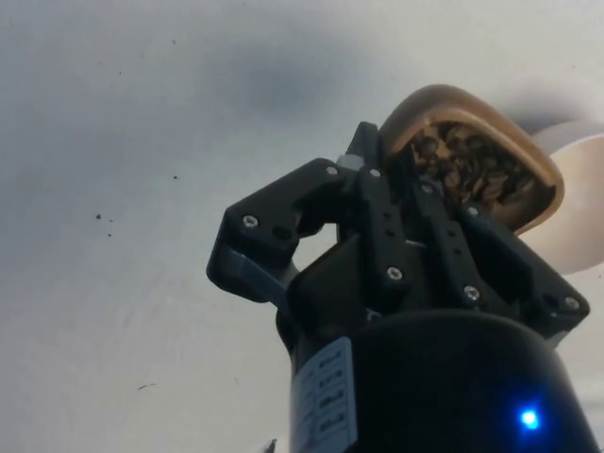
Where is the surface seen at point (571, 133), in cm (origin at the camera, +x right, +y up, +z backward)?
(17.3, 6.7, -37.6)

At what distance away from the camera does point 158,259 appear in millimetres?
432

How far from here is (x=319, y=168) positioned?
18.6 centimetres

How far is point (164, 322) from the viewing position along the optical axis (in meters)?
0.473

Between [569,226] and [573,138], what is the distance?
0.101m

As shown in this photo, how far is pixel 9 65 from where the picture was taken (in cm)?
33.3

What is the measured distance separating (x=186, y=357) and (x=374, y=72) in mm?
290

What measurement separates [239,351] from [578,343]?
32.8 centimetres

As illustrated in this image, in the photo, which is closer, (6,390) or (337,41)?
(337,41)

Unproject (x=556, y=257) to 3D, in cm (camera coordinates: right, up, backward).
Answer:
(19.1, -1.5, -43.8)

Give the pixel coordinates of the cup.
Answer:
(477, 160)

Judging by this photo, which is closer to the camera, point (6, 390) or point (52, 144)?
point (52, 144)

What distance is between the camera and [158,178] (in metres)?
0.391

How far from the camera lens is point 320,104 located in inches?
14.69

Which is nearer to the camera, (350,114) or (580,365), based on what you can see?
(350,114)

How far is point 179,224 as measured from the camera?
41.6 centimetres

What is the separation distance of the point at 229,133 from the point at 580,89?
0.786 feet

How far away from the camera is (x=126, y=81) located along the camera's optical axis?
0.348 m
